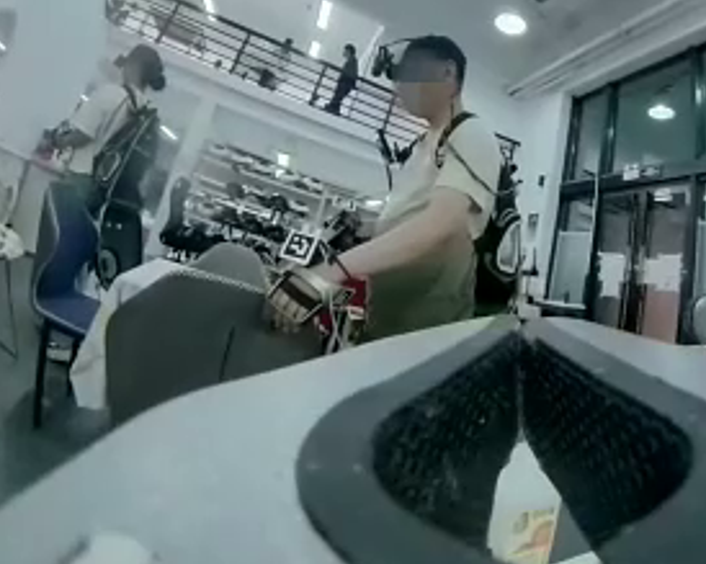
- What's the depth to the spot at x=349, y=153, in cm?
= 635
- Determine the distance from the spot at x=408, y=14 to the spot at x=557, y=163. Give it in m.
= 3.94
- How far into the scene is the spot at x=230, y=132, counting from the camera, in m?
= 6.08
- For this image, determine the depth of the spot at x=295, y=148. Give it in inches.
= 248
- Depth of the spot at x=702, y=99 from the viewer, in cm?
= 307
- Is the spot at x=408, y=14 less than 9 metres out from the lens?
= yes
